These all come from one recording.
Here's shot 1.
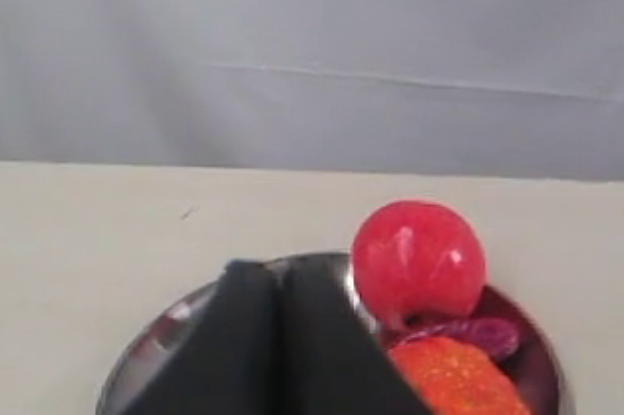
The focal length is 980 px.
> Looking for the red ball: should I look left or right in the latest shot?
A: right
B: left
A
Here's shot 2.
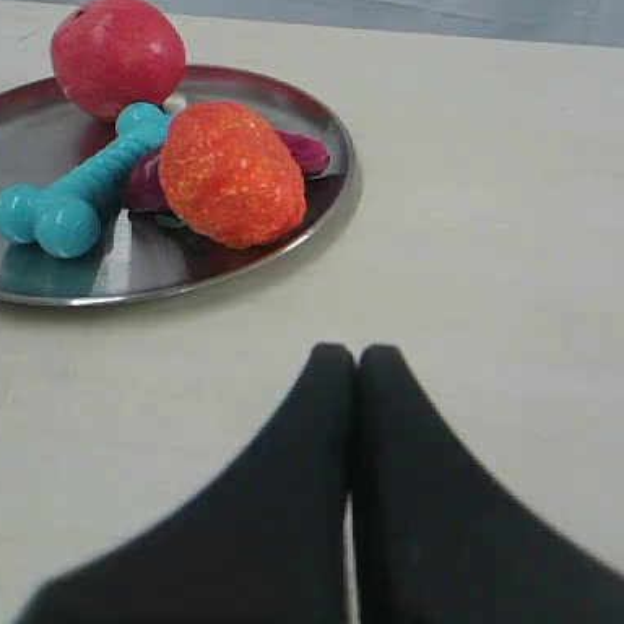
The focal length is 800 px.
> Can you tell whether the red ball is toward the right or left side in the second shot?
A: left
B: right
A
